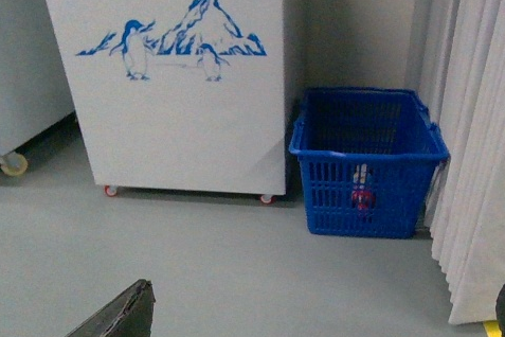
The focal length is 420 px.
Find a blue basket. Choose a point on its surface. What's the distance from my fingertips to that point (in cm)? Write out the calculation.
Where the fingertips would meet: at (320, 297), depth ≈ 10.0 cm
Blue basket: at (363, 185), depth ≈ 97.4 cm
Ahead = object depth − fingertip depth = 97.4 − 10.0 = 87.4 cm
Right of the fingertips ≈ 16.8 cm
Down from the fingertips ≈ -6.0 cm
Total distance = √(ahead² + right² + down²) = √(87.4² + 16.8² + (-6.0)²) = 89.2 cm
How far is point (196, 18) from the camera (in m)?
0.900
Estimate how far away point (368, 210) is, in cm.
101.1
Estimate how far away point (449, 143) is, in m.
0.873
